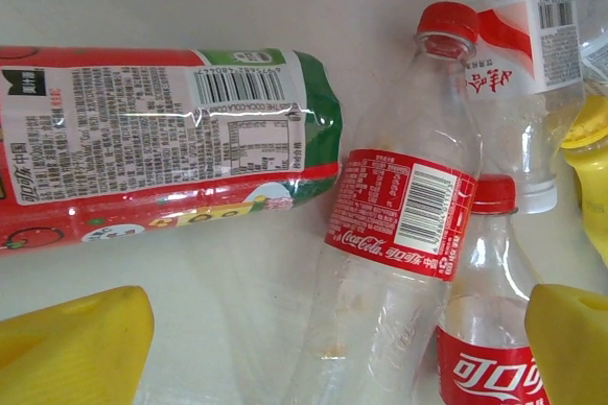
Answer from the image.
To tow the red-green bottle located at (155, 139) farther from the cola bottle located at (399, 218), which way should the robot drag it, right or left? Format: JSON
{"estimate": "left"}
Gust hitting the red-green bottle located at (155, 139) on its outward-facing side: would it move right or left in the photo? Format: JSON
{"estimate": "right"}
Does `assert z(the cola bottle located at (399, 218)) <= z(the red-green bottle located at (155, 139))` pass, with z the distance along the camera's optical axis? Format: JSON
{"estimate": "no"}
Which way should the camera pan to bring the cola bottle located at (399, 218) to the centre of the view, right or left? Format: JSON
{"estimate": "right"}
